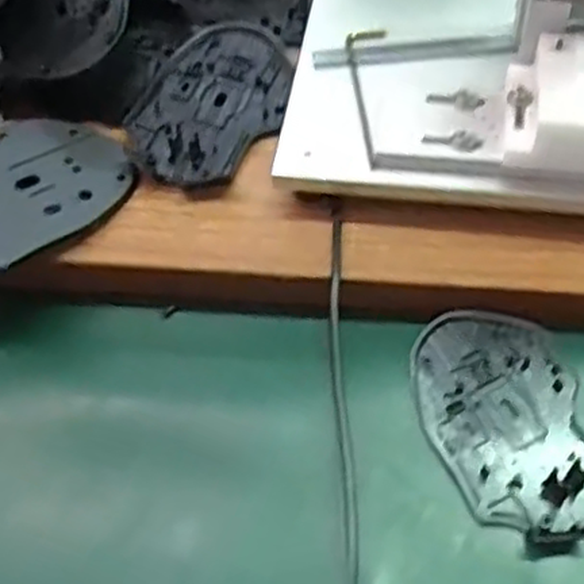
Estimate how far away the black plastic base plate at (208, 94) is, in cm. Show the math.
Edge pixels: (144, 171), (278, 38)
Real size: about 10.3 cm
Apparent size = sqrt((278 - 144)^2 + (171 - 38)^2) = 189 px
Focal length: about 800 px
Distance from the camera = focal length * real size / apparent size = 800 * 10.3 / 189 = 43.6 cm
